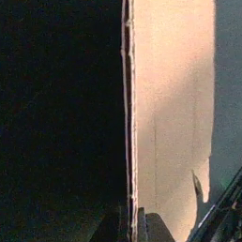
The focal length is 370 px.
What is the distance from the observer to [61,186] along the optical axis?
0.720 feet

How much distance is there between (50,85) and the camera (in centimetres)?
20.7

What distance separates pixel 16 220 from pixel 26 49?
8.9cm

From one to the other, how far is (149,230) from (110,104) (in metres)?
0.177

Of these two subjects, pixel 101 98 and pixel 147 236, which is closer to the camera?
pixel 147 236

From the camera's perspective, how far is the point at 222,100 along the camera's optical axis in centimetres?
42.2

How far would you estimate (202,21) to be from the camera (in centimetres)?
35.9

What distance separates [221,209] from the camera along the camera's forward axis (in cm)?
42.8

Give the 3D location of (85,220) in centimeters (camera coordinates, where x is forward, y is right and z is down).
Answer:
(23.9, -2.2, 6.3)

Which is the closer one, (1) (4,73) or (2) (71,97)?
(1) (4,73)

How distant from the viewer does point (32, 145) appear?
7.85 inches

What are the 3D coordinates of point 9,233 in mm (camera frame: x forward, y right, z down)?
(192, -57, 57)

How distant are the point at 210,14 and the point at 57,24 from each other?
223 mm

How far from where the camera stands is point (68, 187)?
0.735 ft

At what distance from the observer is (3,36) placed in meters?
0.180

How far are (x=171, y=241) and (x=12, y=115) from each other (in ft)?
0.440

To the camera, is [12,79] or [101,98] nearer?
[12,79]

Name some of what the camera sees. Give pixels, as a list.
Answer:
- paper box (171, 91)
